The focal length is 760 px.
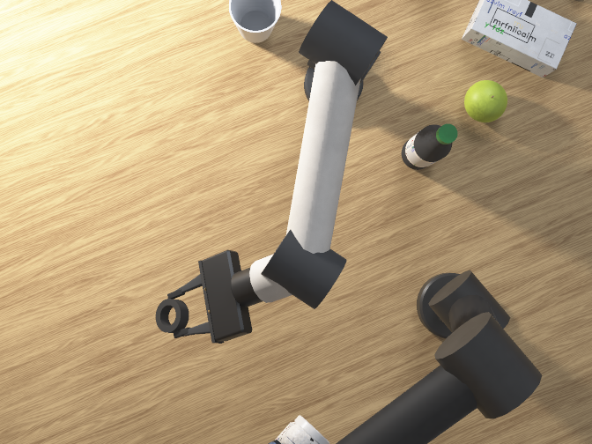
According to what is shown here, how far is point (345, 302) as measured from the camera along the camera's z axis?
1389 mm

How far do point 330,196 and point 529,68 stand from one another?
2.003ft

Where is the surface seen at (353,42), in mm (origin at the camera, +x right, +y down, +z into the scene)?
(73, -227, 968)

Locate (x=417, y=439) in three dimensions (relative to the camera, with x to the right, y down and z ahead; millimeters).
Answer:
(154, 275, 968)

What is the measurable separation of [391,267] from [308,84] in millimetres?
365

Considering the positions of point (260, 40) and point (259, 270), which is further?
point (260, 40)

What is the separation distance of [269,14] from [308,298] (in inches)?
24.04

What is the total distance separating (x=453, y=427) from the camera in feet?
4.553

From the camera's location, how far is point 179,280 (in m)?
1.377

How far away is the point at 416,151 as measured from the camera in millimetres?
1285

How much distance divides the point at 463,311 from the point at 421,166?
12.71 inches

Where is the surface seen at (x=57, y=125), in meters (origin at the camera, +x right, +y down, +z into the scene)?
(-0.432, -0.175, 1.380)

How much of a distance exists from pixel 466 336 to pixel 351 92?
34.3cm

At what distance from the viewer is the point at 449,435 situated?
1.387 metres

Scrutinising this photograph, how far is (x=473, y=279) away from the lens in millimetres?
1230

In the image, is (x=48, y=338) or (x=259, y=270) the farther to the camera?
(x=48, y=338)

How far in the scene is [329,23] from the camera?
0.968m

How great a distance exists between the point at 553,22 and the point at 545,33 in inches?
0.95

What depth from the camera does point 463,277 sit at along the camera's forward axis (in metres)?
1.250

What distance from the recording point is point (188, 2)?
1.402 meters
